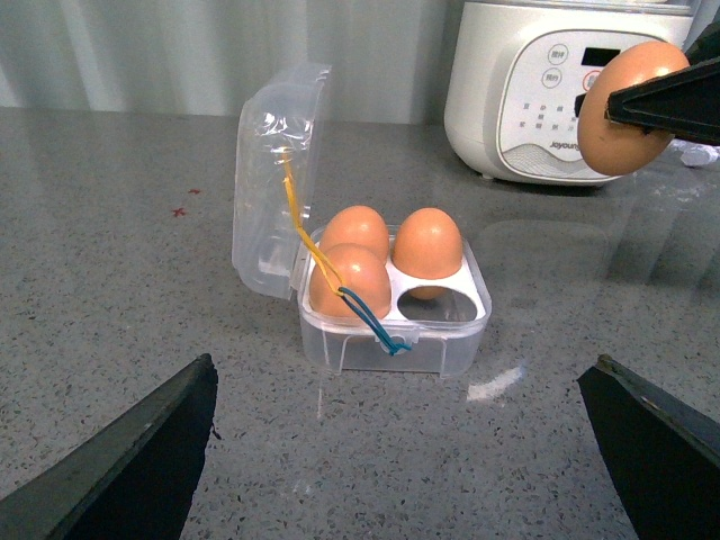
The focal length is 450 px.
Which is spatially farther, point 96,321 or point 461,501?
point 96,321

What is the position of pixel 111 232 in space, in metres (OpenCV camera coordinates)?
(-0.196, -0.035, 0.353)

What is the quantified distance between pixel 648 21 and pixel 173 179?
1.482 feet

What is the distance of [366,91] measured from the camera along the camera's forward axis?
2.177ft

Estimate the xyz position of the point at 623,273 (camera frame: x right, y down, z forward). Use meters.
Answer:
(0.201, -0.002, 0.339)

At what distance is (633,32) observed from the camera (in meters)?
0.37

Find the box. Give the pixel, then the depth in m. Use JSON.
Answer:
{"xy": [393, 326], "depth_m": 0.214}

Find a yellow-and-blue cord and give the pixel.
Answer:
(338, 286)

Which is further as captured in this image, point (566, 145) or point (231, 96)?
point (231, 96)

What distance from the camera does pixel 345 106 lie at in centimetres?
67.5

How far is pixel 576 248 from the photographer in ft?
1.22

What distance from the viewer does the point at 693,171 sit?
562 millimetres

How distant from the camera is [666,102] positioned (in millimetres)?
194

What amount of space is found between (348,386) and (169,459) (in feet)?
0.50

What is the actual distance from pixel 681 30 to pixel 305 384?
0.44 meters

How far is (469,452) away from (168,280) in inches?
8.56

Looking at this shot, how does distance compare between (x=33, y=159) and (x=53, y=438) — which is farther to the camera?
(x=33, y=159)

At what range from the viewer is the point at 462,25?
46.4 cm

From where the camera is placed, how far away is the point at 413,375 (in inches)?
9.30
